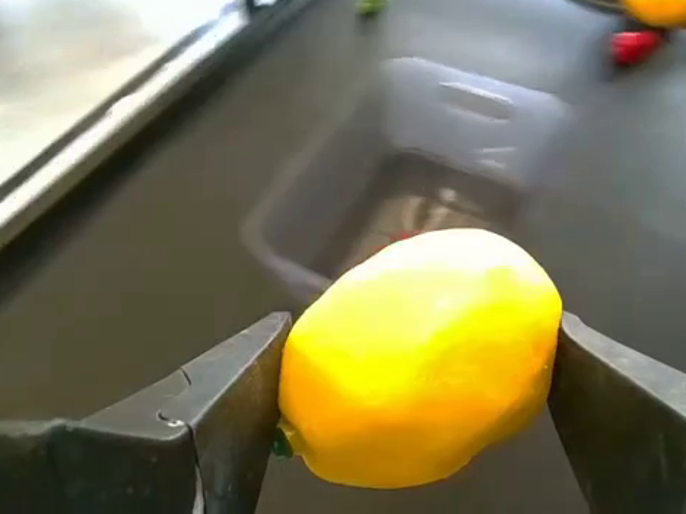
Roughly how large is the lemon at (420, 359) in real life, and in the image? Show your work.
Real size ≈ 6.2 cm
Opposite edges: (291, 444), (547, 276)
Size in the image = √((547 - 291)² + (444 - 276)²) = 306 px
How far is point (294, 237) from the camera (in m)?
0.319
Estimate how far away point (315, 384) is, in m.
0.090
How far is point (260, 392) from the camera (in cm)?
8.7
